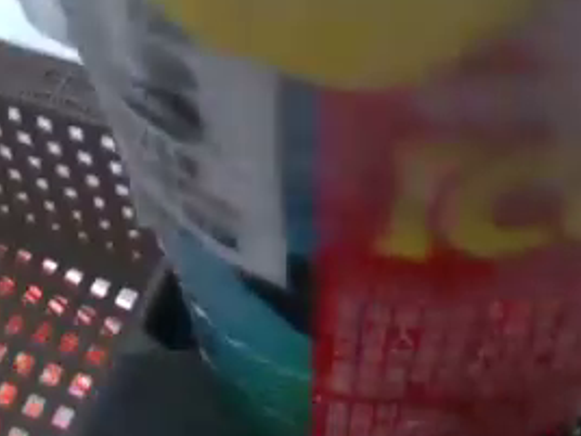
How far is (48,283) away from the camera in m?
0.262

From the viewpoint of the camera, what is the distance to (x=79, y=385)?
245mm

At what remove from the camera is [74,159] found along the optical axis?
22.5 cm

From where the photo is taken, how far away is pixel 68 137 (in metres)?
0.218

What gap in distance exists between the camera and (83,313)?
25.7 cm

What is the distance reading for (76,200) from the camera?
240 millimetres

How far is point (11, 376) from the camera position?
0.808 feet

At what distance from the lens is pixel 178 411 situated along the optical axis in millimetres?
75
